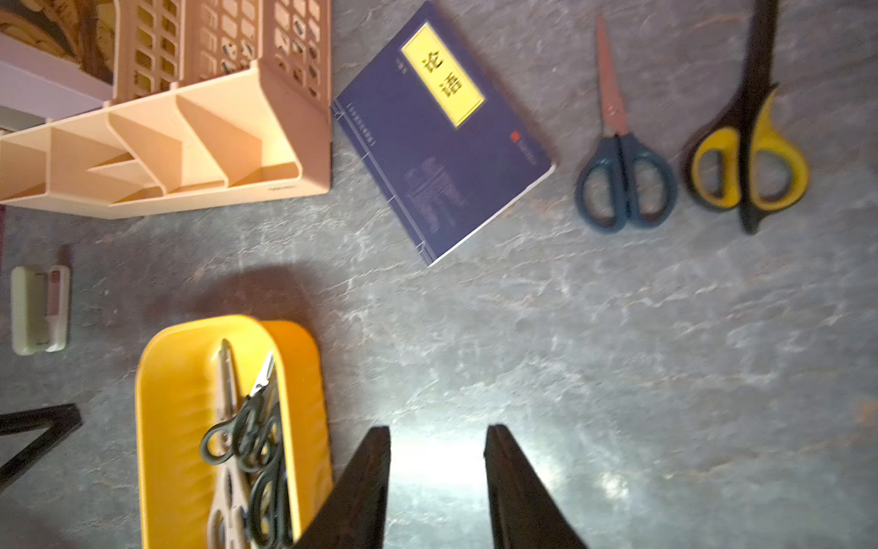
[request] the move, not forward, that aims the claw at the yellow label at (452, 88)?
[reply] 1.4 cm to the right and 10.1 cm up should do it.
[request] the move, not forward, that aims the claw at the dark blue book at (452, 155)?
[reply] 1.4 cm to the right and 5.2 cm up should do it.
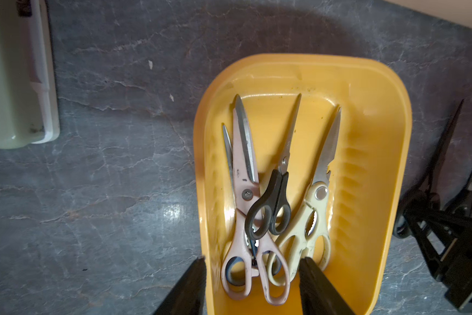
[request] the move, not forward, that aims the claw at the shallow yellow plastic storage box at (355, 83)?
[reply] 8.4 cm to the right and 7.4 cm up should do it.
